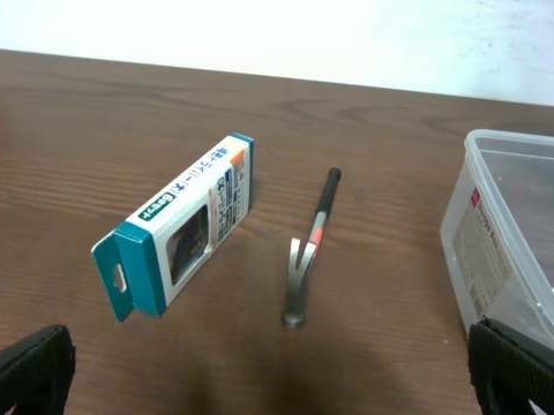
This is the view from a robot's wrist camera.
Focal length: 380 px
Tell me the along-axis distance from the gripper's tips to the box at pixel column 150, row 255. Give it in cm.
About 11.8 cm.
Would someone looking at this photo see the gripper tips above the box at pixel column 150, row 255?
No.
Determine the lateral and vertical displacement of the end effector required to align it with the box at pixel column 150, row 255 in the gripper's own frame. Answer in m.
Left: 0.079 m, down: 0.052 m.
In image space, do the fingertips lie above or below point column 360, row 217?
Below.
